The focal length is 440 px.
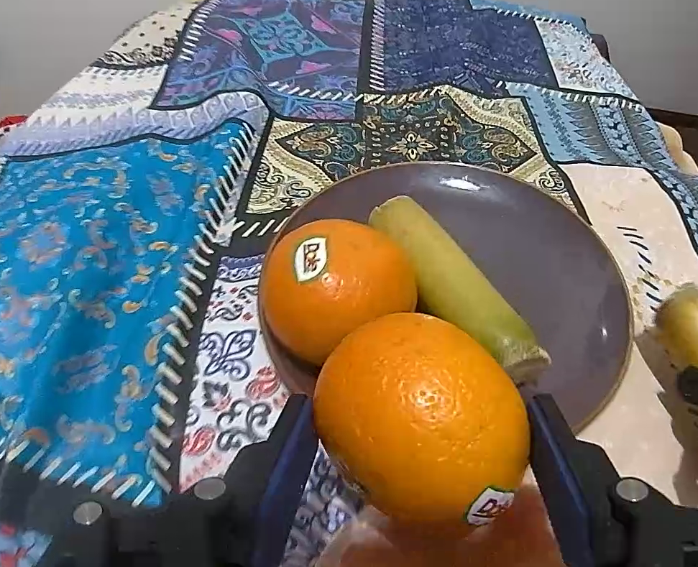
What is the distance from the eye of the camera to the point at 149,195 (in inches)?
10.70

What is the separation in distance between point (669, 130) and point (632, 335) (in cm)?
37.1

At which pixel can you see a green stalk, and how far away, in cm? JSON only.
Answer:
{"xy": [458, 287], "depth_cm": 19.1}

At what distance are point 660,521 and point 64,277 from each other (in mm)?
268

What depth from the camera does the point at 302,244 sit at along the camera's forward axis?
17.4 centimetres

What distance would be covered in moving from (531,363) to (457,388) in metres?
0.09

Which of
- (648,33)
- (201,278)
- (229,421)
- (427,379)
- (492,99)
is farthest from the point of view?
(648,33)

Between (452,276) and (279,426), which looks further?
(452,276)

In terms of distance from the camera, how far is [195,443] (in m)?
0.18

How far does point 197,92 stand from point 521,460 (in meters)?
0.38

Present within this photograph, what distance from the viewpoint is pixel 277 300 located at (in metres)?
0.17

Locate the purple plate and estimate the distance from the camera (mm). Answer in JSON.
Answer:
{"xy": [566, 259], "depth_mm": 233}

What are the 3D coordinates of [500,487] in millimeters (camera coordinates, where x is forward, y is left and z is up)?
(90, -33, -47)

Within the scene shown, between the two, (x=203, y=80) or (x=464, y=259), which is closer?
(x=464, y=259)

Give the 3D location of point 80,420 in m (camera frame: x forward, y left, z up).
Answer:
(0.183, 0.136, -0.065)

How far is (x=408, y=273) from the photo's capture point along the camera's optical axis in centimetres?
18.7

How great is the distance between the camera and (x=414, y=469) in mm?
89

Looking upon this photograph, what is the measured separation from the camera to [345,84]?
39.7 cm

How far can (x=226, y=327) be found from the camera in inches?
8.46
